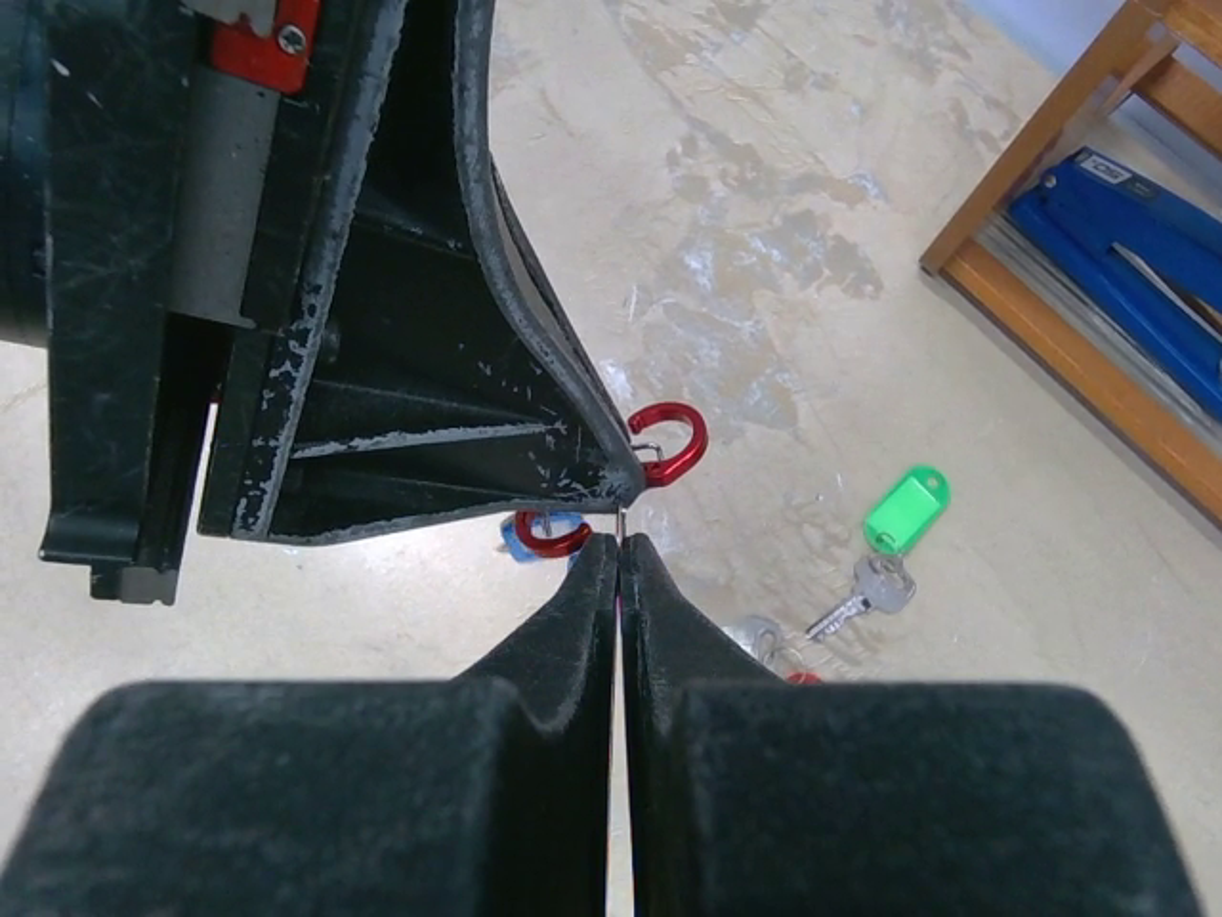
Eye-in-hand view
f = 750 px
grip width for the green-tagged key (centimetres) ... 2.2
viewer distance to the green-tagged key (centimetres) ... 32.9
